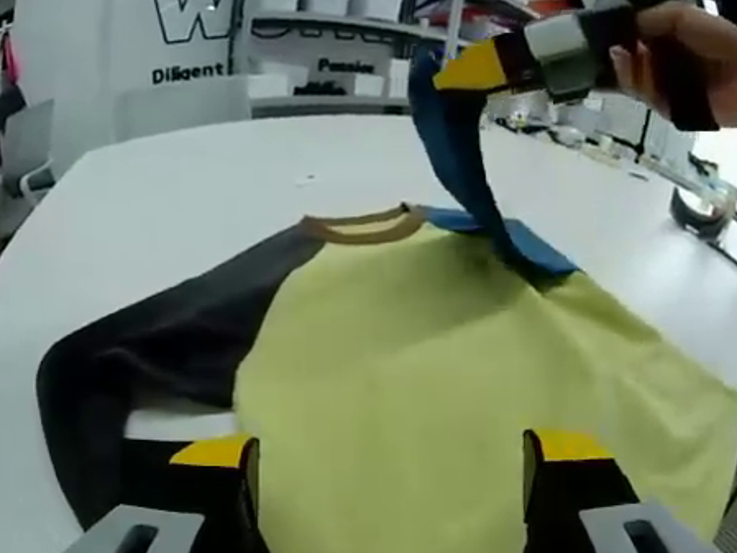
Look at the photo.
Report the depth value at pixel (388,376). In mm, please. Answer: 200 mm
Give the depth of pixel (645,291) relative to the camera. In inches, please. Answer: 12.3 in
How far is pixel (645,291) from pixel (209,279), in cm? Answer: 45.6 cm
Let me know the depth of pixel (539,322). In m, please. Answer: 0.246 m
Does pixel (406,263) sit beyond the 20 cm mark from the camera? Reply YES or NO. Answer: YES
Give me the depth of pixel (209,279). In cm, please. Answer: 26.2 cm
